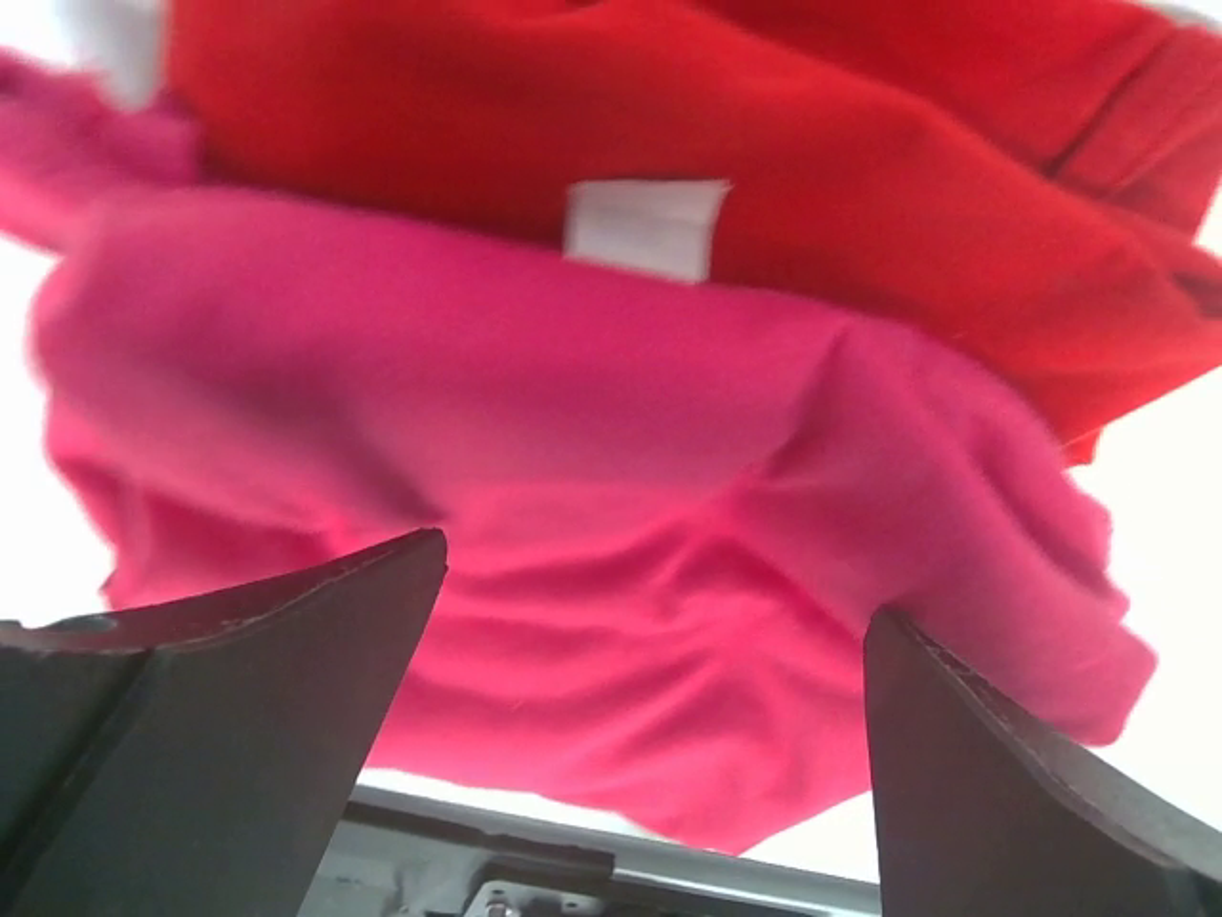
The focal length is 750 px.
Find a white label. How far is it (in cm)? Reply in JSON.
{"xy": [644, 228], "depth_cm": 12.4}
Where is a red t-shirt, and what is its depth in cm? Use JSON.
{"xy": [823, 153], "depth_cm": 12.1}
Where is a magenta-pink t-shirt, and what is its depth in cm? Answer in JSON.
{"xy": [573, 476], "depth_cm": 12.8}
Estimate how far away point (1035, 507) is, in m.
0.14
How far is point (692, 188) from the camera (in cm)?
12.2
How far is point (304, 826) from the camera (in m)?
0.10
